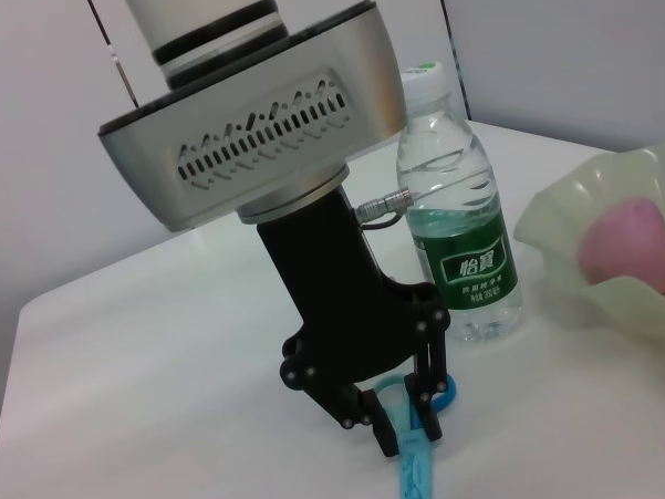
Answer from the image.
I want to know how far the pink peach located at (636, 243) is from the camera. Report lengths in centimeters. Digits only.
41.0
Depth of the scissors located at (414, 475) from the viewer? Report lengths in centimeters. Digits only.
35.0
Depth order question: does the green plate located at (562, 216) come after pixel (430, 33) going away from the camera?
no
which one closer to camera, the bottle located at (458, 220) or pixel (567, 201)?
bottle located at (458, 220)
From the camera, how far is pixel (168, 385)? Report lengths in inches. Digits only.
20.6
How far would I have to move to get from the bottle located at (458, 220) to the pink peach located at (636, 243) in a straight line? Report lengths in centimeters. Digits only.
11.0
